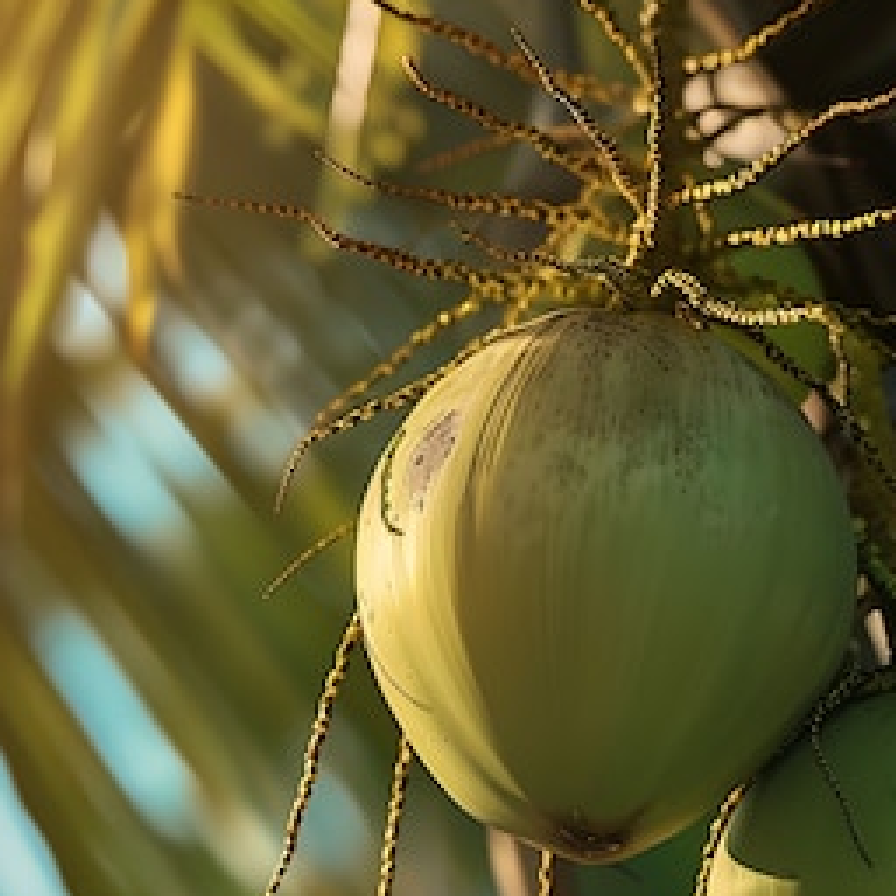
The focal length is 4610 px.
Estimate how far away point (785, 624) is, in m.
1.807
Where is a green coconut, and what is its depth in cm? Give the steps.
Location: (603, 575)
Endpoints: (554, 848), (652, 316)
Size in the image = √((652 - 554)² + (848 - 316)²) = 541 px
Real size ≈ 21.0 cm
Depth = focal length × real size / size in the image = 4610 × 21.0 / 541 = 178.9 cm
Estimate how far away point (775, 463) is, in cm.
179.2
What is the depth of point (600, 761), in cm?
181.0
